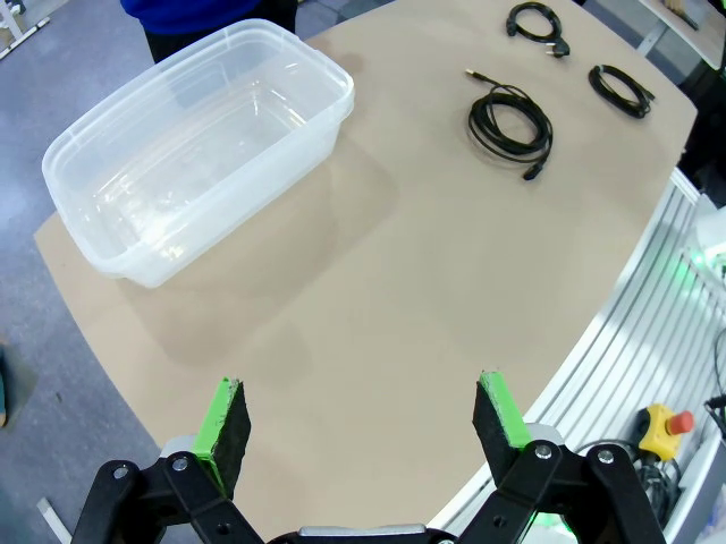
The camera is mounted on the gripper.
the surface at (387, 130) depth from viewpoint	53.4 cm
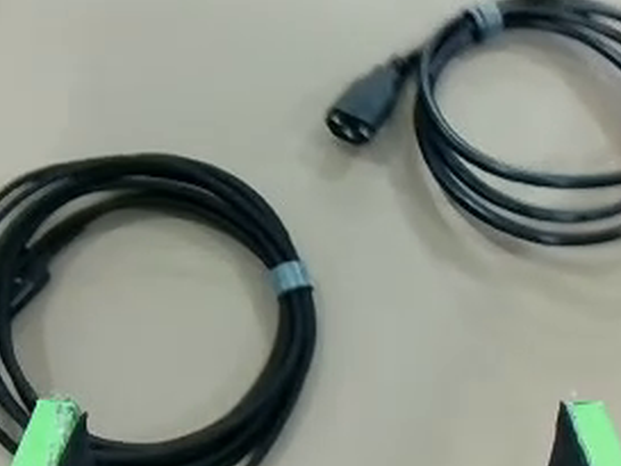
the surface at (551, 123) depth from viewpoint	39.9 cm
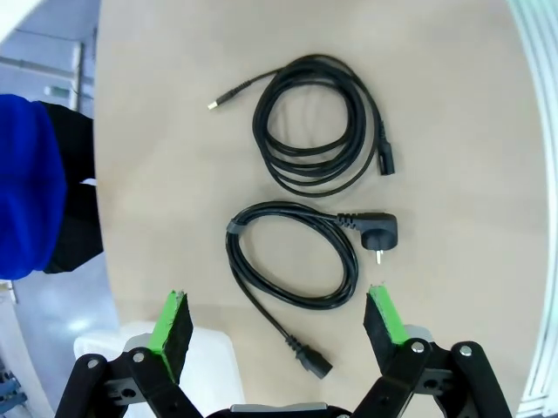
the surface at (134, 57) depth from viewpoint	39.0 cm
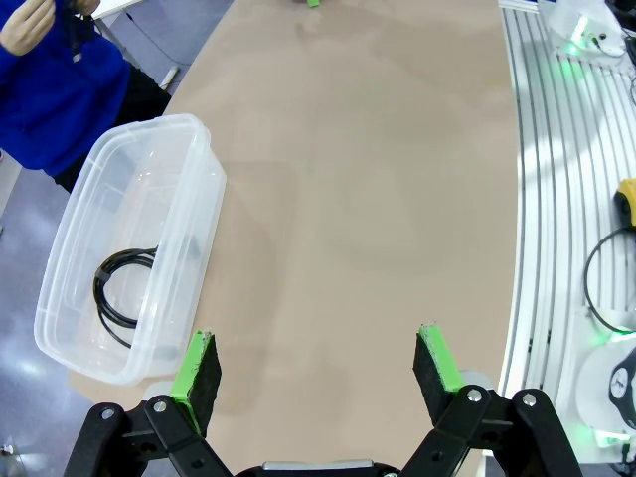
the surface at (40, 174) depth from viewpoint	226.1 cm
